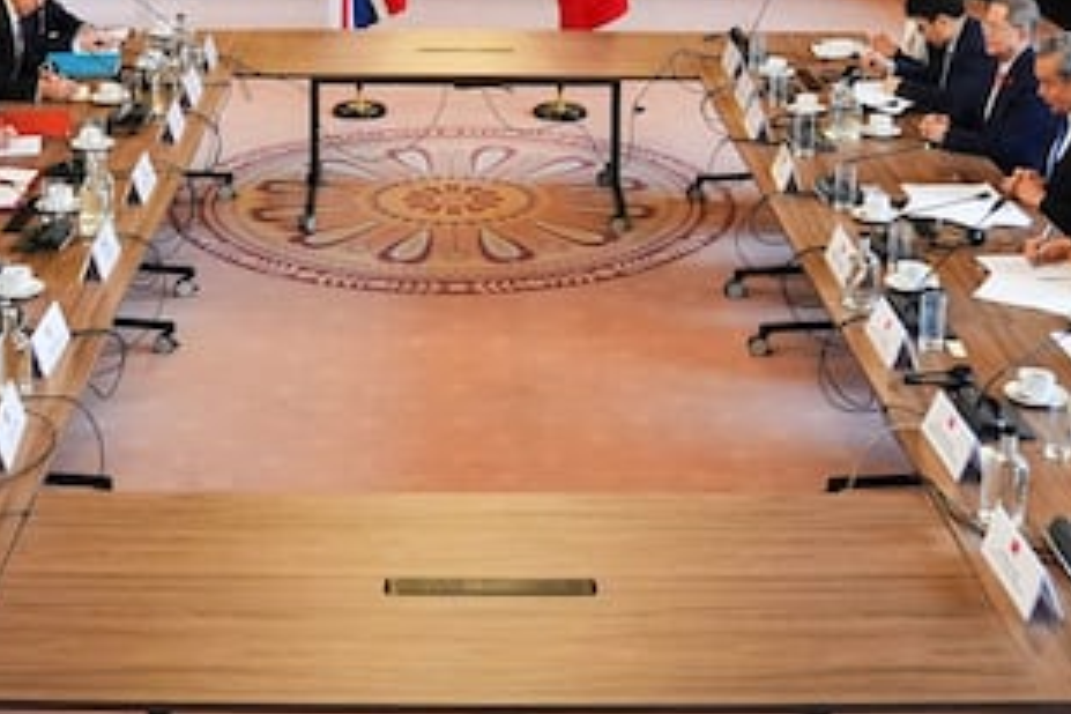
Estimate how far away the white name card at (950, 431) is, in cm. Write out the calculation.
Opposite edges: (929, 403), (973, 472)
True size: about 17.1 cm
Size in pixels = sqrt((973 - 929)^2 + (472 - 403)^2) = 82 px
Focal length: about 2010 px
Distance = focal length * true size / size in pixels = 2010 * 17.1 / 82 = 419.2 cm
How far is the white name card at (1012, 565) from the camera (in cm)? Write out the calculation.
Opposite edges: (985, 515), (1051, 621)
True size: about 22.8 cm
Size in pixels = sqrt((1051 - 985)^2 + (621 - 515)^2) = 125 px
Distance = focal length * true size / size in pixels = 2010 * 22.8 / 125 = 366.6 cm
